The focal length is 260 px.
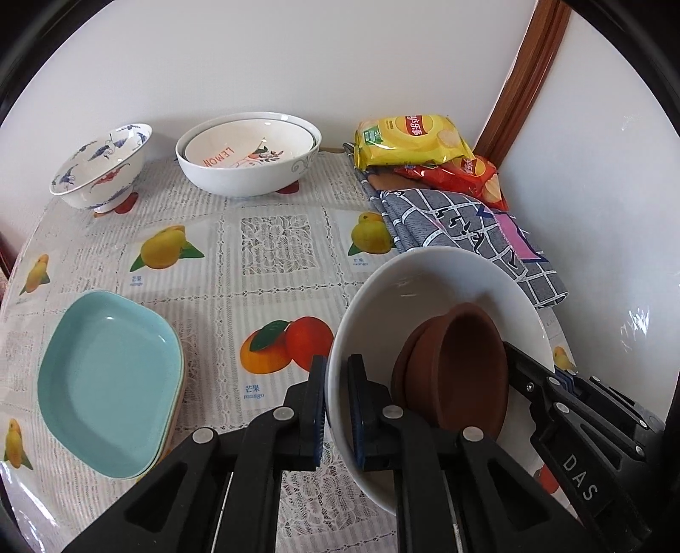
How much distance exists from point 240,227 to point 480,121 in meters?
0.577

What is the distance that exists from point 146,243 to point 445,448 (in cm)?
32.1

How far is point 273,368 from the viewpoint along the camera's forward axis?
0.210 m

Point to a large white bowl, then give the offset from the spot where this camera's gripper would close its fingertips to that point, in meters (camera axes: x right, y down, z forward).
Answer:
(429, 280), offset (0.047, -0.042, -0.005)

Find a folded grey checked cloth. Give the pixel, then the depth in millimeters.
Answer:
[468,229], 307 millimeters

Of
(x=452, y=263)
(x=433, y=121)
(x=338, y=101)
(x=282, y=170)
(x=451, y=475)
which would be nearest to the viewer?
(x=451, y=475)

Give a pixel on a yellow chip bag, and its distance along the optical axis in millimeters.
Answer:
(407,140), 334 millimeters

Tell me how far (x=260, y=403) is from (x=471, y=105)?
65.4cm

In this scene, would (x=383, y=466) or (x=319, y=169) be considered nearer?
(x=383, y=466)

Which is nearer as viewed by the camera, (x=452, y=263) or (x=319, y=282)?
(x=452, y=263)

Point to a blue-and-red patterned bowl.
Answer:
[102,166]

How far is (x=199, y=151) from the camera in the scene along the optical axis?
11.64 inches

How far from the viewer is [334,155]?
41.1 centimetres

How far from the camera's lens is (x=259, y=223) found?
11.09 inches

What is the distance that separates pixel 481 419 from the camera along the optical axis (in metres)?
0.105

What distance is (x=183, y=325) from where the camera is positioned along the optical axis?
0.209 m

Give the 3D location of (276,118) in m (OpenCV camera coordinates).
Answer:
(-0.096, -0.284, 0.340)

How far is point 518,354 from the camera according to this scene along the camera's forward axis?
0.114m

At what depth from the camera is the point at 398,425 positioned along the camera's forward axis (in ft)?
0.233

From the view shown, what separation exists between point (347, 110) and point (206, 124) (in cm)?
24.7

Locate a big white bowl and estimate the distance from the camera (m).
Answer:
(250,157), 0.344 m

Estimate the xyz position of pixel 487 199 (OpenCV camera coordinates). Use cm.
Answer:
(25.1, -16.0, 36.0)
